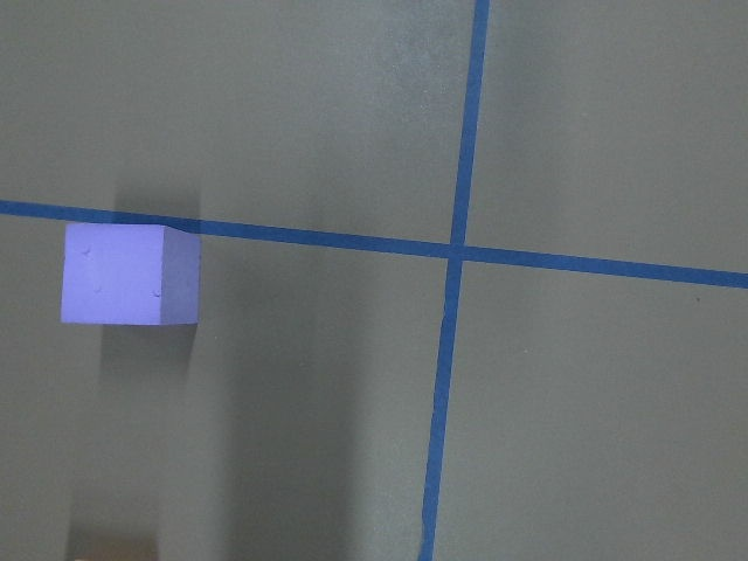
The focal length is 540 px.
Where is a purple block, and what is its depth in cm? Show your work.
Location: (131, 274)
Endpoints: (129, 324), (132, 225)
Apparent span = sqrt((132 - 129)^2 + (324 - 225)^2) = 99 px
Physical span: about 6.0 cm
Depth = focal length * physical span / apparent span = 540 * 6.0 / 99 = 32.7 cm
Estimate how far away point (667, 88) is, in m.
0.378
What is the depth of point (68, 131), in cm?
39.0
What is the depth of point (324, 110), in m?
0.385
